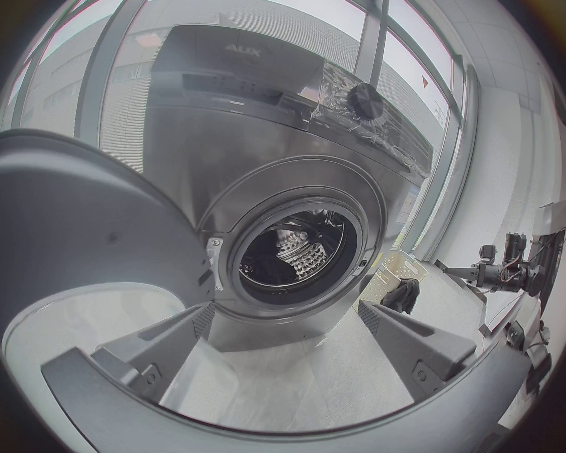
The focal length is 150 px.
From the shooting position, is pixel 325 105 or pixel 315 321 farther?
pixel 315 321

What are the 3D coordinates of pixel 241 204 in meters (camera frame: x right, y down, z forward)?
(-0.061, -0.032, 0.225)

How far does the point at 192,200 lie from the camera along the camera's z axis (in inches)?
7.70

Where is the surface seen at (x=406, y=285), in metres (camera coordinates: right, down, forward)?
(0.542, 0.260, 0.534)

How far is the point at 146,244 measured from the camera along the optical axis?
0.095 meters

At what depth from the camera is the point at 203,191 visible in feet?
0.639

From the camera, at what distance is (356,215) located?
0.302 metres

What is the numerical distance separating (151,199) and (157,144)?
0.113 meters

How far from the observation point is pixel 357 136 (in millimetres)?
204

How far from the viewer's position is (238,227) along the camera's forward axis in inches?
9.59

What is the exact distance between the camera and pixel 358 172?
0.248 meters

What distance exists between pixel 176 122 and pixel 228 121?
65mm

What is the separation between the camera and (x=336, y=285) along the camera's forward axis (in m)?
0.415

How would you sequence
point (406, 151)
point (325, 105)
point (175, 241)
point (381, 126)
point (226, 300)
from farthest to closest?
point (226, 300), point (406, 151), point (381, 126), point (325, 105), point (175, 241)

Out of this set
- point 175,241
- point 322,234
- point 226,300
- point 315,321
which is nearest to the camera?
point 175,241

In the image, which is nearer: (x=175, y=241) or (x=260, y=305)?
(x=175, y=241)

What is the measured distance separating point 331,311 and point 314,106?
22.75 inches

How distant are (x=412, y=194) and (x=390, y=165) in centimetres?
14.9

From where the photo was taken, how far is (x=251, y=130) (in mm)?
171

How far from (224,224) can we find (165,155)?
5.14 inches

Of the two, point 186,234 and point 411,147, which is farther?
point 411,147

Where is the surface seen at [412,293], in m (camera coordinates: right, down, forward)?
(0.635, 0.327, 0.572)

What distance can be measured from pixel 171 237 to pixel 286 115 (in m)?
0.191
